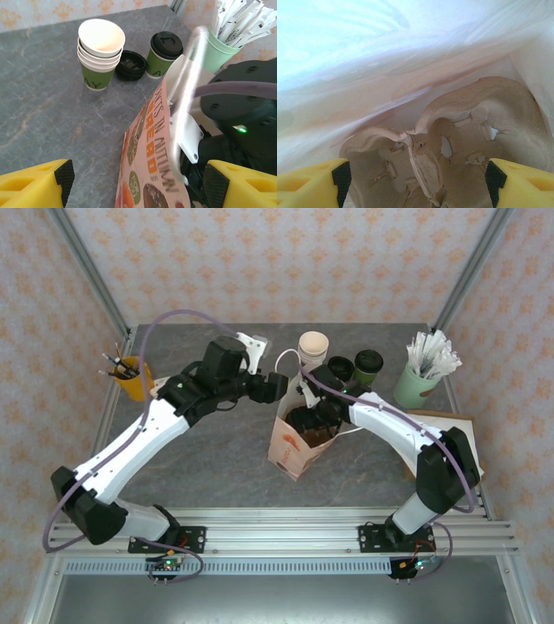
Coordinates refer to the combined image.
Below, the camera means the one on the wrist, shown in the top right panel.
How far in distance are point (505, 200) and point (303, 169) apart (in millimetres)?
92

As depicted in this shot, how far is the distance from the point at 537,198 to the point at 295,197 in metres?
0.081

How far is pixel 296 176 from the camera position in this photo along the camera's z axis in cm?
7.2

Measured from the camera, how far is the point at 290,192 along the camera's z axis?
0.199 ft

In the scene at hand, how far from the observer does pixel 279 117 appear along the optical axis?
0.235 m

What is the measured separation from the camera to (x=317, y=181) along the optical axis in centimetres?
6.6

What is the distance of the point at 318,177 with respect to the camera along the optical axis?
6.9 cm

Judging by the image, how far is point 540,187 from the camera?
0.071 meters

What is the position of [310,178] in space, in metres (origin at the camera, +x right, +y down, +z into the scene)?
(-0.044, 0.031, 0.069)

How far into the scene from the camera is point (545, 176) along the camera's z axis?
0.071 metres

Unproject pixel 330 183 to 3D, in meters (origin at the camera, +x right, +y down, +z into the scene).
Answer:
(-0.039, 0.036, 0.075)

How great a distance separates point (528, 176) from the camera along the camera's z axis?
71mm
